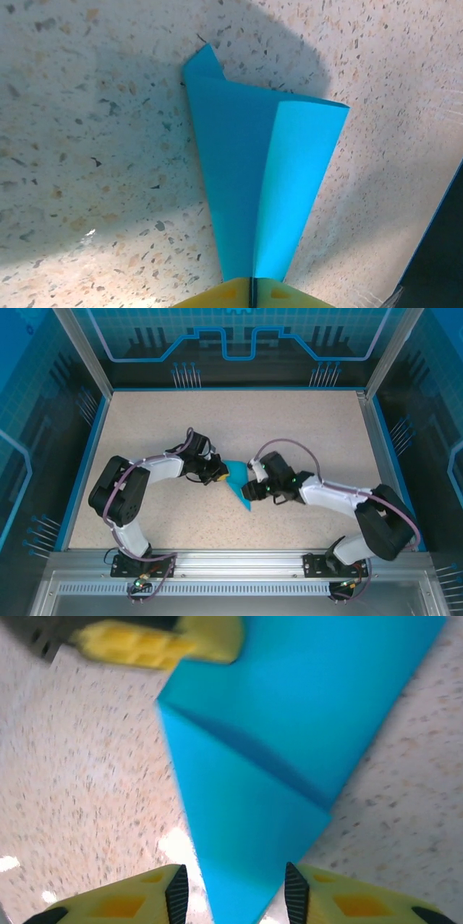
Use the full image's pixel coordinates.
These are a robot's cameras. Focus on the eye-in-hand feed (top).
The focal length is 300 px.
Input: Find the gripper-frame vertical offset from the pointing axis to the paper plane @ (257,168). A rough figure will do. Use a full sentence.
Output: The end-effector-frame vertical offset from the gripper line to the paper plane @ (257,168) comes out to 0.04 meters up.
